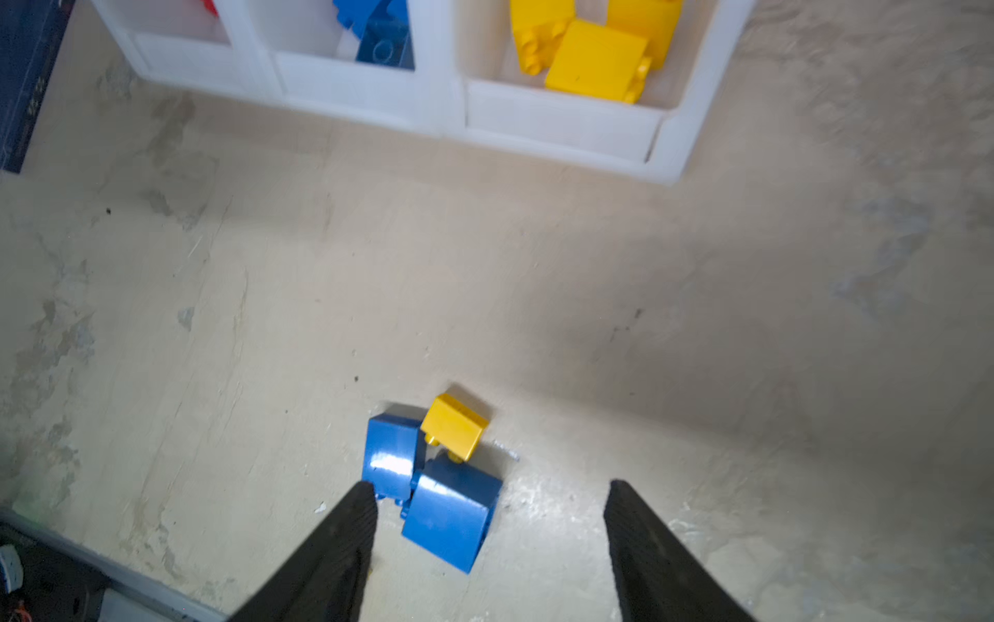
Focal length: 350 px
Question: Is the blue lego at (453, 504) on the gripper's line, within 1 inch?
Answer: no

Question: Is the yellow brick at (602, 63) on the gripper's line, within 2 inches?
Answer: no

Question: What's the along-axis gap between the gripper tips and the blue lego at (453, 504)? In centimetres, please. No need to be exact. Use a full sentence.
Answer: The approach depth from the fingertips to the blue lego at (453, 504) is about 5 centimetres.

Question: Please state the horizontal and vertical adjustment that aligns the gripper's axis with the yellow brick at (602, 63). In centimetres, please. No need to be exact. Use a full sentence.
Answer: The sideways and vertical offset from the gripper's axis to the yellow brick at (602, 63) is 5 centimetres to the right and 11 centimetres up.

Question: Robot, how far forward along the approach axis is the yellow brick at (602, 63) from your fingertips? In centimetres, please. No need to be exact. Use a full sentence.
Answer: The forward distance from the fingertips along the gripper's pointing direction to the yellow brick at (602, 63) is 13 centimetres.

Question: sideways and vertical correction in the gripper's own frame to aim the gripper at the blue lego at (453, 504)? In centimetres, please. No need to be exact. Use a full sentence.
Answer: The sideways and vertical offset from the gripper's axis to the blue lego at (453, 504) is 2 centimetres to the left and 7 centimetres down.

